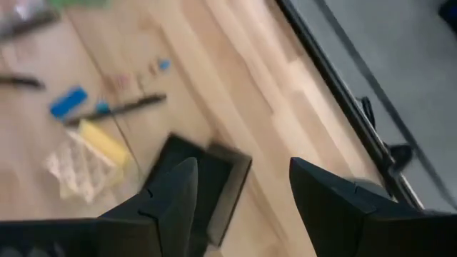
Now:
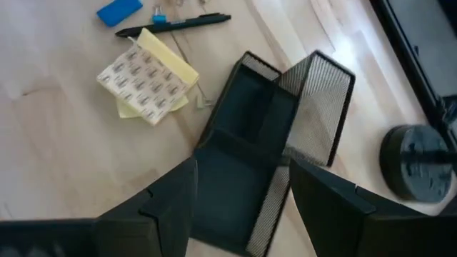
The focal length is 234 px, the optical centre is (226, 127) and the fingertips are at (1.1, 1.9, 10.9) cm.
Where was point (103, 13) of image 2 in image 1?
[54, 109]
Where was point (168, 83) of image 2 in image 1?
[102, 165]
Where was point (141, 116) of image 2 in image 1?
[78, 195]
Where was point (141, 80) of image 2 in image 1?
[79, 164]
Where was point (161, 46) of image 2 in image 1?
[96, 133]
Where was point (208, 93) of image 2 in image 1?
[144, 168]
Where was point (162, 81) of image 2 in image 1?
[97, 164]
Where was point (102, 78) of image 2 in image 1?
[47, 163]
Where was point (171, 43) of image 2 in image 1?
[110, 127]
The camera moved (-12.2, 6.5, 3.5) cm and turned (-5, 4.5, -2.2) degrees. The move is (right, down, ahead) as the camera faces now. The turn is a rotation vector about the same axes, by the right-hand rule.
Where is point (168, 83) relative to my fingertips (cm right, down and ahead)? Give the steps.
In image 1: (102, 165)
Lens distortion: small
With the camera's turn undone = (102, 165) rotated by (5, -4.5, 2.2) degrees = (78, 140)
Disparity in x = 78 − 168 = -90 px
Pixels from centre = 78 − 226 = -148 px
Depth = (focal length × move right − pixels from centre × move ahead) / disparity = (234 × (-12.2) − (-148) × 3.5) / (-90) = (-2854.8 − (-518)) / (-90) = -2336.8 / (-90) = 26.0 cm
Right of the camera = (x − centre x) × depth / focal length = (168 − 226) × 26.0 / 234 = -6.4 cm
Down from the camera = (y − centre y) × depth / focal length = (83 − 127) × 26.0 / 234 = -4.9 cm
Offset = (right, down, depth) − fingertips = (-6.4, -4.9, 26.0) − (1.1, 1.9, 10.9) = (-7.5, -6.8, 15.1) cm
Between the fingers? no
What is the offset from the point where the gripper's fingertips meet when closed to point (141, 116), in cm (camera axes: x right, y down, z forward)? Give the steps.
In image 1: (78, 195)
Lens distortion: small
With the camera's turn undone = (78, 195) rotated by (5, -4.5, 2.2) degrees = (52, 170)
Disparity in x = 52 − 141 = -89 px
Pixels from centre = 52 − 226 = -174 px
Depth = (focal length × move right − pixels from centre × move ahead) / disparity = (234 × (-12.2) − (-174) × 3.5) / (-89) = (-2854.8 − (-609)) / (-89) = -2245.8 / (-89) = 25.2 cm
Right of the camera = (x − centre x) × depth / focal length = (141 − 226) × 25.2 / 234 = -9.2 cm
Down from the camera = (y − centre y) × depth / focal length = (116 − 127) × 25.2 / 234 = -1.2 cm
Offset = (right, down, depth) − fingertips = (-9.2, -1.2, 25.2) − (1.1, 1.9, 10.9) = (-10.3, -3.1, 14.3) cm
Between the fingers? no
